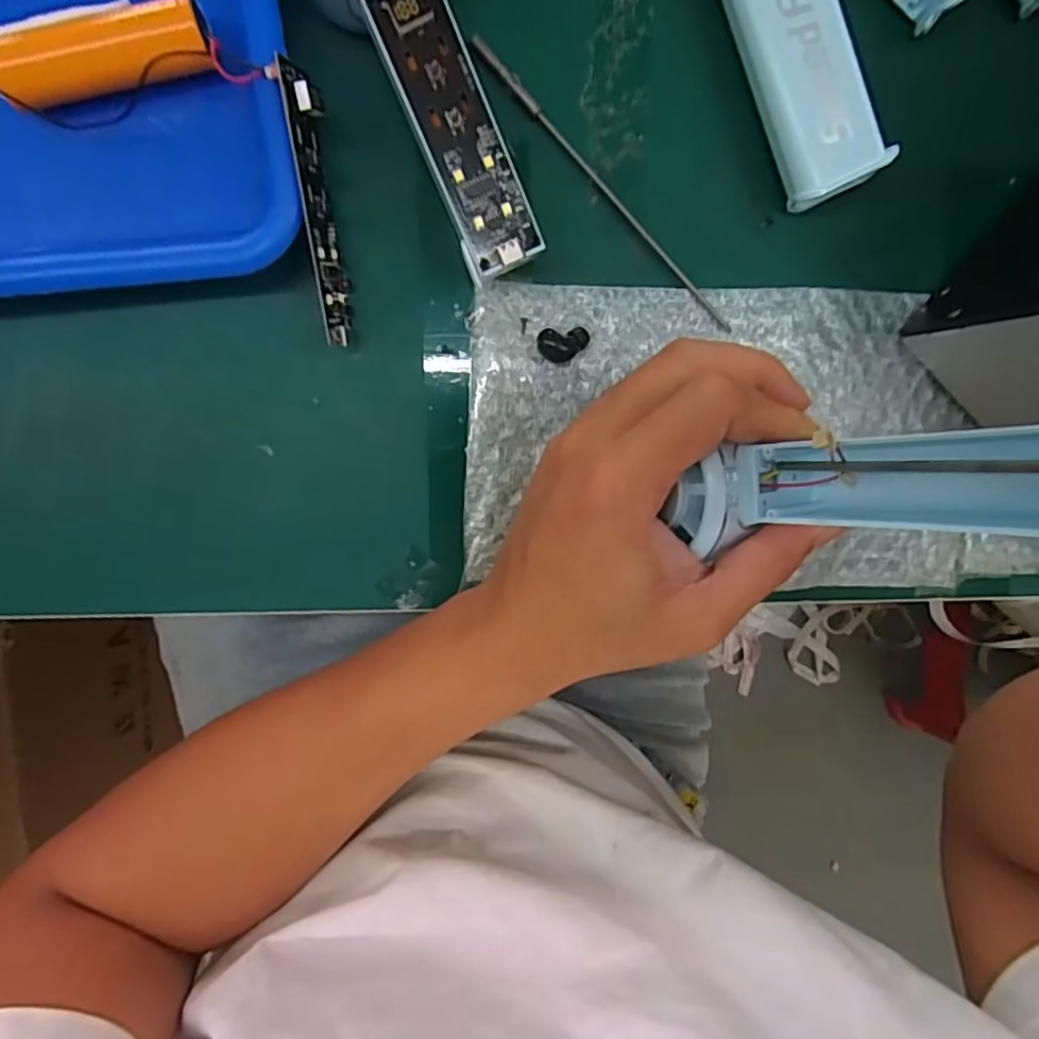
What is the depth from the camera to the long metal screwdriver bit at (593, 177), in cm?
25.8
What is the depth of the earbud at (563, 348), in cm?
26.3
